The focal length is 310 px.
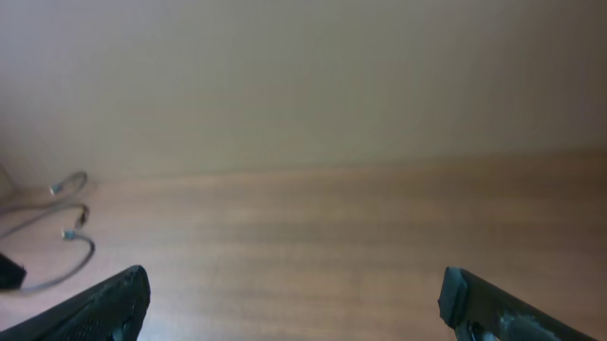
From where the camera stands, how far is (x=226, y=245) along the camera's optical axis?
1.652 ft

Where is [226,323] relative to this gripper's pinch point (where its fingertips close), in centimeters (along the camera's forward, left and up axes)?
(28.2, 9.1, -15.5)

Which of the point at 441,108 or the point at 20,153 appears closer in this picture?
the point at 441,108

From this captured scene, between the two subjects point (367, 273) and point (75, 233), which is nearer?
point (367, 273)

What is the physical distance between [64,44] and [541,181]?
941 mm

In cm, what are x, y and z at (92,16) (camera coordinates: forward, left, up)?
(59.2, 40.5, 29.9)

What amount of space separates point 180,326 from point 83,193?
58.7cm

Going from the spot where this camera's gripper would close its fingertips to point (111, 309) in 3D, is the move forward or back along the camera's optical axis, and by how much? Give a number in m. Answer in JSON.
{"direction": "back", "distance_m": 0.020}

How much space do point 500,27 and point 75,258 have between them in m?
0.82

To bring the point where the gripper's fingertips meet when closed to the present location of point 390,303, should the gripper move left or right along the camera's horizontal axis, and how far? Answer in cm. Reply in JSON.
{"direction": "right", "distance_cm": 10.6}

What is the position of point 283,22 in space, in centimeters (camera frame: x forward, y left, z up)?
(53.5, 3.0, 25.8)

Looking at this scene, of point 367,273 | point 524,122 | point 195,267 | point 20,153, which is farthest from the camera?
point 20,153

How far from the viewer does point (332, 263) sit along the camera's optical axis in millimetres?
429

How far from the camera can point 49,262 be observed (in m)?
0.55

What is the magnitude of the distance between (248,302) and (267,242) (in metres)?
0.11

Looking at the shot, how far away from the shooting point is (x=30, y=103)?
2.411 feet

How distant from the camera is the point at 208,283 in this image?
0.44m

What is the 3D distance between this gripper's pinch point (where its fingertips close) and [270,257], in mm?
383

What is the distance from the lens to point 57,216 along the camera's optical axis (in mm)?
704

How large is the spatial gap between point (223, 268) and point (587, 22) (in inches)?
25.75

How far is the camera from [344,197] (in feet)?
1.83

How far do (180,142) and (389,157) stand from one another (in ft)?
1.54

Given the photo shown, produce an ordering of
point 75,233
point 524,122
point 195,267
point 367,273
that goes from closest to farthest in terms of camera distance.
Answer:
point 367,273 < point 195,267 < point 524,122 < point 75,233

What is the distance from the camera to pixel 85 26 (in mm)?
605

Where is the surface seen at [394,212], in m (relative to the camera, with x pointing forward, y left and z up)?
(0.497, -0.151, -0.069)

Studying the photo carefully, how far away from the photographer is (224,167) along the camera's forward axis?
727 mm

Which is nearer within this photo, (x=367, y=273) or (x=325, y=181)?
(x=367, y=273)
